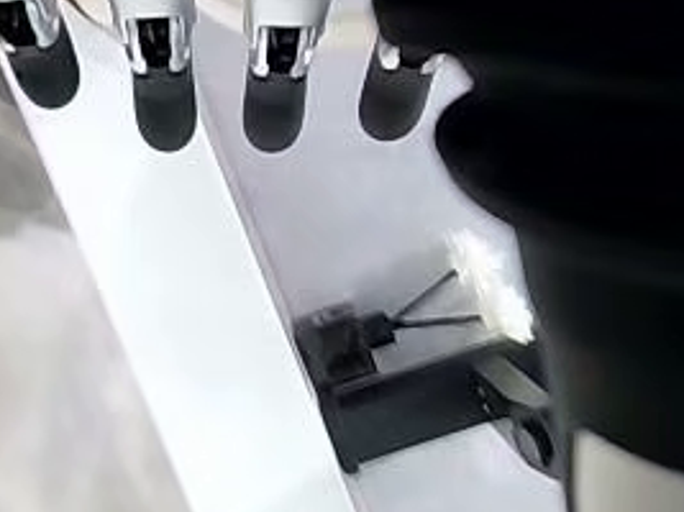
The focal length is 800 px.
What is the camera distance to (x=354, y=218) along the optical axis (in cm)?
57.3

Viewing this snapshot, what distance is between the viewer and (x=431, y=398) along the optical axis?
1.701 ft

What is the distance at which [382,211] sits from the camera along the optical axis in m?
0.57

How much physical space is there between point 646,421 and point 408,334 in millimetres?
509

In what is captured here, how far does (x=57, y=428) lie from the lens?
15.7cm

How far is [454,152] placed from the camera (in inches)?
2.83

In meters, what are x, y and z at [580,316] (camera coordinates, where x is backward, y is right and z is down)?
(-0.066, 0.018, 0.005)

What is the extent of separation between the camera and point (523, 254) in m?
0.07

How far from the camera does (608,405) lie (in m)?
0.07

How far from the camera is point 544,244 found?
63 mm

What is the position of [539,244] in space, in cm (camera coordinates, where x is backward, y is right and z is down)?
(-6.4, 1.5, -0.1)

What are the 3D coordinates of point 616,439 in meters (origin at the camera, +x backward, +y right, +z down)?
(-0.066, 0.021, 0.014)

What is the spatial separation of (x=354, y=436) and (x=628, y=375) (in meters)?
0.48

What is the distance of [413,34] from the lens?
2.55 inches
